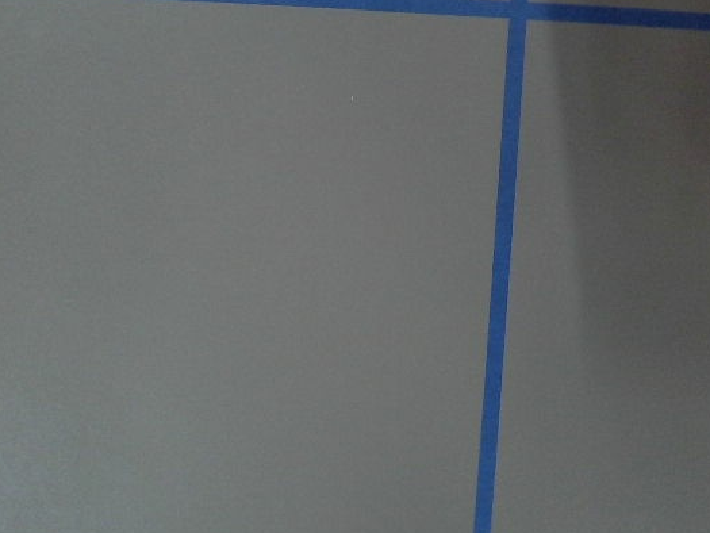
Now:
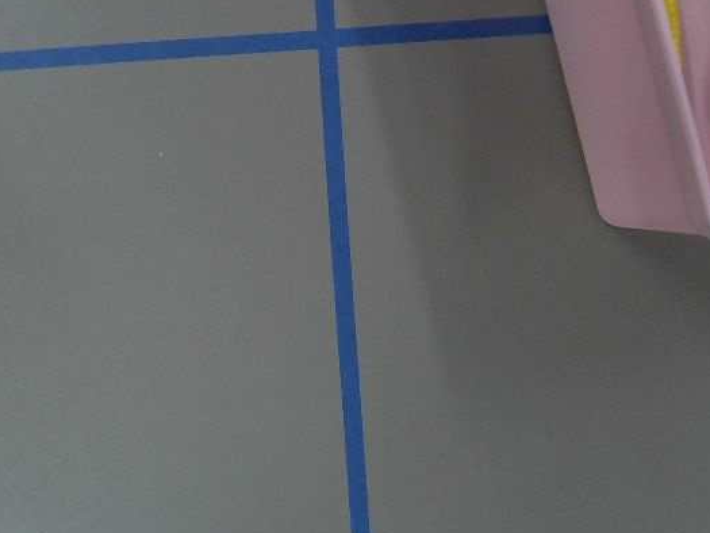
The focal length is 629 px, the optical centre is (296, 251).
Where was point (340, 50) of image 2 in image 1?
[529, 23]
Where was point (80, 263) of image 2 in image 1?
[264, 190]
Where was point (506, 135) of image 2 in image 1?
[671, 122]
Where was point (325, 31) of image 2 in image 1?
[518, 3]
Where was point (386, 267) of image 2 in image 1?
[543, 229]
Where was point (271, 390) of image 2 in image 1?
[423, 328]
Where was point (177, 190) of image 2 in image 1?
[362, 134]
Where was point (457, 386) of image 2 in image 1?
[593, 345]
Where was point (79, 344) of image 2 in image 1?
[254, 264]
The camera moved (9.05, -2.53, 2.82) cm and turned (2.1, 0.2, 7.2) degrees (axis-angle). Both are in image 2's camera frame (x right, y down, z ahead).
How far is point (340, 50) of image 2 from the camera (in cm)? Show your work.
Same point in image 1: (529, 23)
Lens distortion: small
With the camera's turn undone = (529, 23) rotated by (-2.1, -0.2, -7.2) degrees = (495, 22)
Disparity in x = 495 - 340 = 155 px
Pixels from centre = 495 - 296 = 199 px
Depth = (focal length × move right - pixels from centre × move ahead) / disparity = (629 × 9.05 - 199 × 2.82) / 155 = (5692.45 - 561.18) / 155 = 5131.27 / 155 = 33.1 cm
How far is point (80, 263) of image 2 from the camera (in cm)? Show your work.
Same point in image 1: (264, 190)
Lens distortion: small
With the camera's turn undone = (264, 190) rotated by (-2.1, -0.2, -7.2) degrees = (256, 218)
Disparity in x = 256 - 80 = 176 px
Pixels from centre = 256 - 296 = -40 px
Depth = (focal length × move right - pixels from centre × move ahead) / disparity = (629 × 9.05 - (-40) × 2.82) / 176 = (5692.45 - (-112.8)) / 176 = 5805.25 / 176 = 33.0 cm
